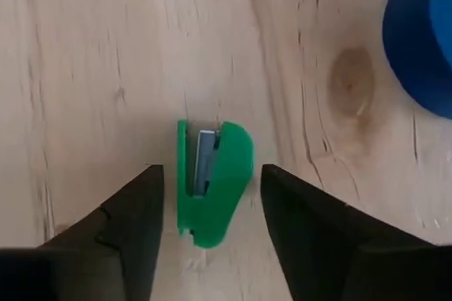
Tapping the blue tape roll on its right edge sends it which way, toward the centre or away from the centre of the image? toward the centre
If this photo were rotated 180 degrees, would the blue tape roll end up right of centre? no
